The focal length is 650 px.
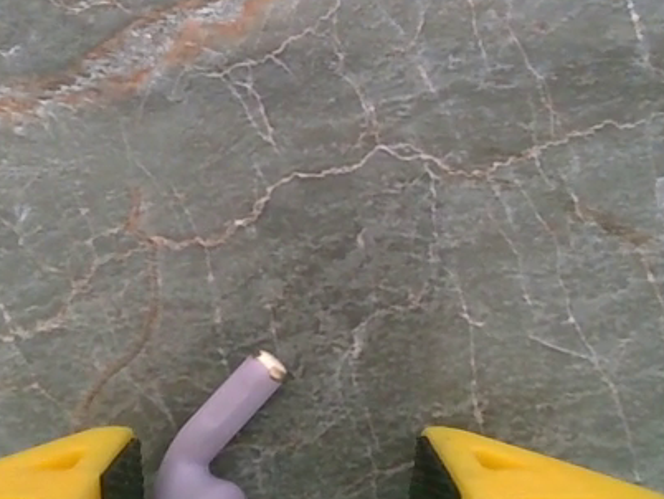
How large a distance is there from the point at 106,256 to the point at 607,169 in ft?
0.250

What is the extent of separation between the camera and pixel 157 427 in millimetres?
98

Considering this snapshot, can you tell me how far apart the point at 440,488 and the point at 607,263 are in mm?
41

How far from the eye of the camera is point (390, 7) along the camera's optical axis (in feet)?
0.319

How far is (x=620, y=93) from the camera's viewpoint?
3.81 inches

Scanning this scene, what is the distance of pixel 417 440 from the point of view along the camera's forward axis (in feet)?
0.319

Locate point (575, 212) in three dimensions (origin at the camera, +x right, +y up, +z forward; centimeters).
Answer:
(3.5, 0.6, 9.7)

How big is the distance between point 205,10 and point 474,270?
57 millimetres

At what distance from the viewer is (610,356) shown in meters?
0.097

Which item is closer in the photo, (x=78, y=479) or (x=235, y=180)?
(x=78, y=479)

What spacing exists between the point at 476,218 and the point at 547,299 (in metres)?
0.015

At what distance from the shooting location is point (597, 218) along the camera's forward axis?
97 millimetres

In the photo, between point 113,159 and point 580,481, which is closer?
point 580,481

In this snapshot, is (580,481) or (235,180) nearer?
(580,481)

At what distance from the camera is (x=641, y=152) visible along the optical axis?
9.7 centimetres

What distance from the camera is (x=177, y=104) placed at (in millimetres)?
98

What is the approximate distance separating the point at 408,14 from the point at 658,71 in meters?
0.037

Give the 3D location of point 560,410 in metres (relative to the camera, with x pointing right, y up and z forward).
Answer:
(0.033, -0.023, 0.097)

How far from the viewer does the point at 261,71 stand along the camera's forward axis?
0.320 feet

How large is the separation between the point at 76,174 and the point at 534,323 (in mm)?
73

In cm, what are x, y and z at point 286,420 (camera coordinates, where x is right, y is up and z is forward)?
(-0.7, -2.5, 9.8)
